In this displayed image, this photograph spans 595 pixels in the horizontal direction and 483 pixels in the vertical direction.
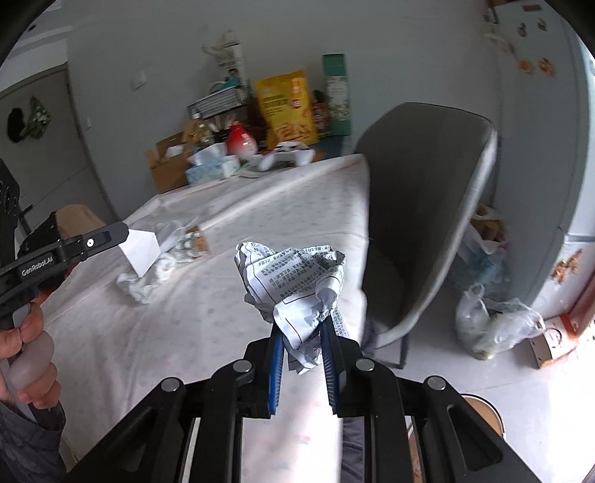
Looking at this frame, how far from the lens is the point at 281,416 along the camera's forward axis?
0.487ft

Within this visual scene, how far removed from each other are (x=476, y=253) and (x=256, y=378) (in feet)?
3.382

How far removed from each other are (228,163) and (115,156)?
1.325 metres

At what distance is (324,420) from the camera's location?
15.1cm

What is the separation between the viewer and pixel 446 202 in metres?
0.369

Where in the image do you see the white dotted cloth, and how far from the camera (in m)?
(223,304), 0.262 m

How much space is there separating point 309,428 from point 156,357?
18.1 cm

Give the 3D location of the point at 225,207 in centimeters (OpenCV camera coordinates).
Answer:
(-14.2, -6.8, 45.7)

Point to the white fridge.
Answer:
(572, 168)

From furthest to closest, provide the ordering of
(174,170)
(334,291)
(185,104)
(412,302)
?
(185,104)
(174,170)
(412,302)
(334,291)

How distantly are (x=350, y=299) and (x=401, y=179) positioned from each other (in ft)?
1.495

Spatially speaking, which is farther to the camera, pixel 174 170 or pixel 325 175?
pixel 174 170

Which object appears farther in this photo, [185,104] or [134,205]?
[134,205]

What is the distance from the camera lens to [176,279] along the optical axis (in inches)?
12.48

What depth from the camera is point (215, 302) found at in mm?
267

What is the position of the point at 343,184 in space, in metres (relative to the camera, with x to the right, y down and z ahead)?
(0.093, -0.118, 0.473)

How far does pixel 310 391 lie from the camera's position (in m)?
0.166

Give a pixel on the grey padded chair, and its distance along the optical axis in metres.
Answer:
[420, 211], 0.510 metres

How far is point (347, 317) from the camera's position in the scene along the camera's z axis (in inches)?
8.96

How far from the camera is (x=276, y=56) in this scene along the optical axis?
798mm
